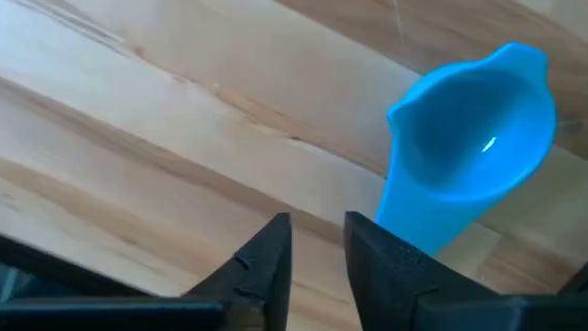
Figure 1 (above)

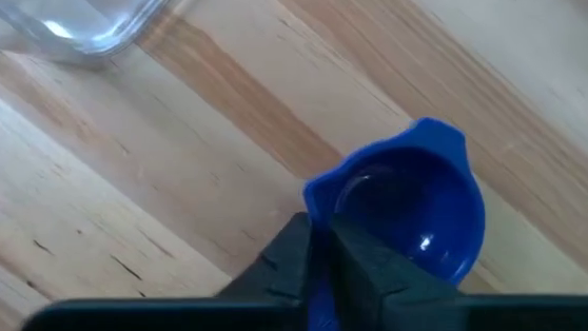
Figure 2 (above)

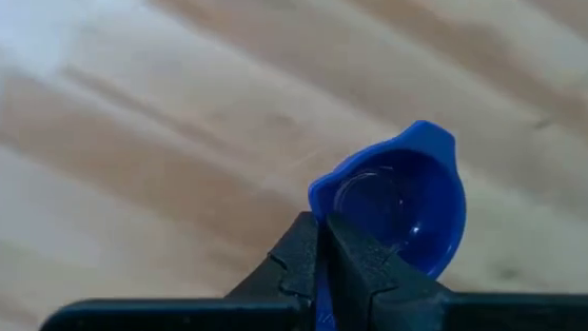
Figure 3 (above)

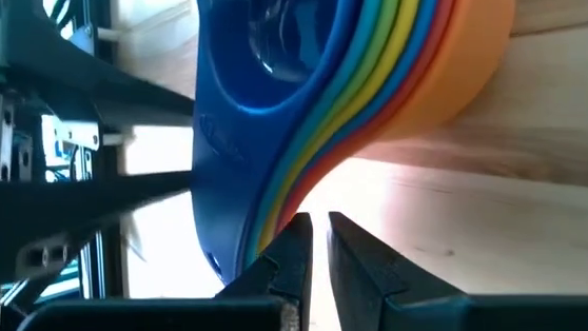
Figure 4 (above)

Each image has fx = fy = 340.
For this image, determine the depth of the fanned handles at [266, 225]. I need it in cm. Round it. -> 10
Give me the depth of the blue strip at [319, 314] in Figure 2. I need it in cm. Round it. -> 11
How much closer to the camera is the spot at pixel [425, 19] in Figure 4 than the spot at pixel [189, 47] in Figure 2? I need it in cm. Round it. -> 5
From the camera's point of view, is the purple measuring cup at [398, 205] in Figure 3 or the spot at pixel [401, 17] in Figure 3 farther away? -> spot at pixel [401, 17] in Figure 3
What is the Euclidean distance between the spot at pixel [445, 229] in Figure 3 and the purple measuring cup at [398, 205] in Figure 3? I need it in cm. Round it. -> 2
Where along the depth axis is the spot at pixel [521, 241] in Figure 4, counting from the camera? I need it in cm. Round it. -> 11
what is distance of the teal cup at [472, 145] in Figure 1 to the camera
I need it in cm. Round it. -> 16
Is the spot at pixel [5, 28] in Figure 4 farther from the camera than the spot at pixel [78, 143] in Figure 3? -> no
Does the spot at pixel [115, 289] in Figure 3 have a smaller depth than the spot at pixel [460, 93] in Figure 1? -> no
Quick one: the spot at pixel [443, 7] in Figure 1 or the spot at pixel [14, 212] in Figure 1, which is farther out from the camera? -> spot at pixel [14, 212] in Figure 1
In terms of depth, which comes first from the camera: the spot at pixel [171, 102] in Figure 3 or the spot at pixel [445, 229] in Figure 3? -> spot at pixel [445, 229] in Figure 3
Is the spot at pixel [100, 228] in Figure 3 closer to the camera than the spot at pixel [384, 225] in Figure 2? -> no
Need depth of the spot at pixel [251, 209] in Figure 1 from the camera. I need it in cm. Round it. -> 19
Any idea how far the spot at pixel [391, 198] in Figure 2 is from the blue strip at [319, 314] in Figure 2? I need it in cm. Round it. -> 5
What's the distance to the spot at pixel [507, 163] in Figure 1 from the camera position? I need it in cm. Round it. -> 15
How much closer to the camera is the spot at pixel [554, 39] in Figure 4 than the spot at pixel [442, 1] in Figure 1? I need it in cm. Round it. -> 5
